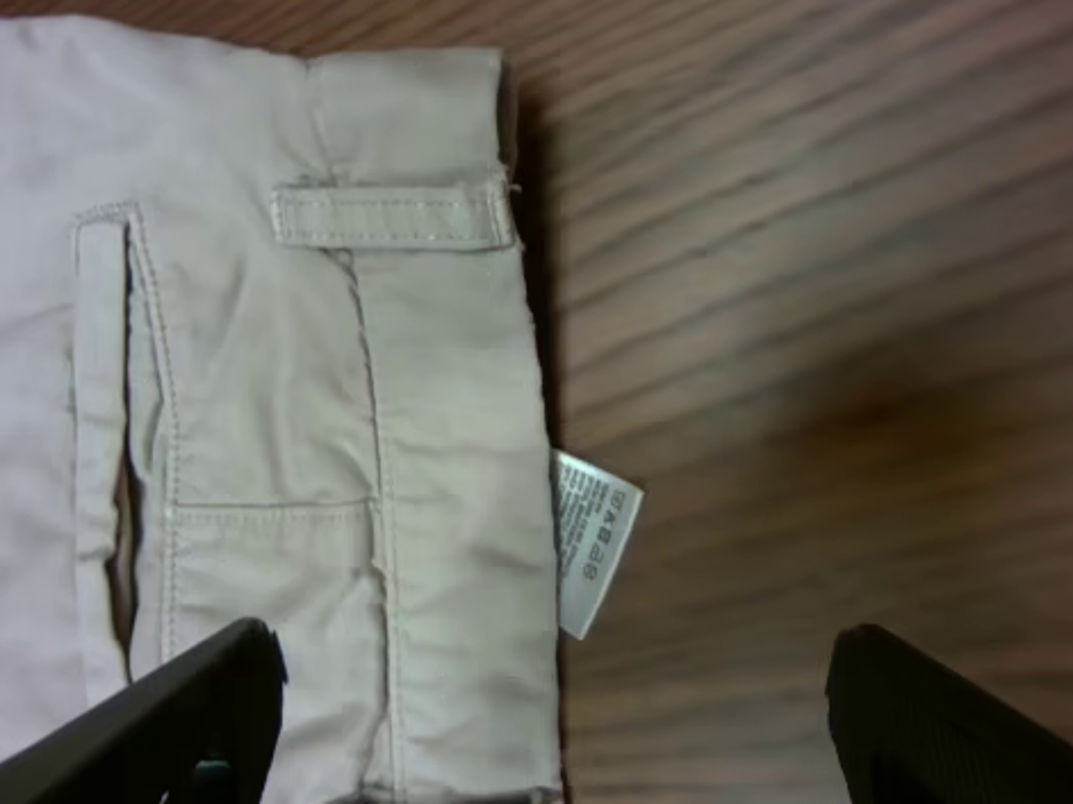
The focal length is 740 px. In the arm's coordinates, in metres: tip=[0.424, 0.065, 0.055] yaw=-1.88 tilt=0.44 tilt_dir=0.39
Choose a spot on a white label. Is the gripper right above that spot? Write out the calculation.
White label: at (598, 499)
Spot straight below the gripper: (644, 529)
Offset right in the picture: about -0.010 m
Offset up in the picture: about 0.006 m
Picture right, in the arm's axes = (cos(yaw), sin(yaw)) = (cos(-1.88), sin(-1.88)) = (-0.304, -0.953)
Picture up, in the arm's axes = (-sin(yaw), cos(yaw)) = (0.953, -0.304)
Move = offset right * picture right + offset up * picture up = -0.010 * (-0.304, -0.953) + 0.006 * (0.953, -0.304) = (0.009, 0.008) m
Target = tip + move = (0.424, 0.065) + (0.009, 0.008) = (0.433, 0.073) m
Length of the move = sqrt(0.009^2 + 0.008^2) = 0.012 m
Lined up (within 0.02 m)? 0.012 < 0.02, so yes
